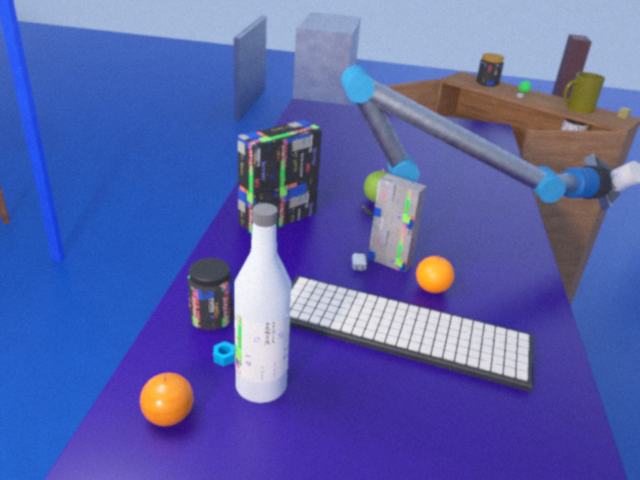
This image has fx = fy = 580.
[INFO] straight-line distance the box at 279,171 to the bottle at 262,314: 49.6 centimeters
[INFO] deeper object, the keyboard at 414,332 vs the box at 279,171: The box
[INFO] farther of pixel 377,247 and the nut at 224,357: Pixel 377,247
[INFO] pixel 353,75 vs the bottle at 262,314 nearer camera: The bottle at 262,314
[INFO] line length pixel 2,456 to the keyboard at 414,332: 128.4 centimeters
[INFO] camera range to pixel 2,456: 160.0 centimeters
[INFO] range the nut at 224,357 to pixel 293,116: 111.3 centimeters
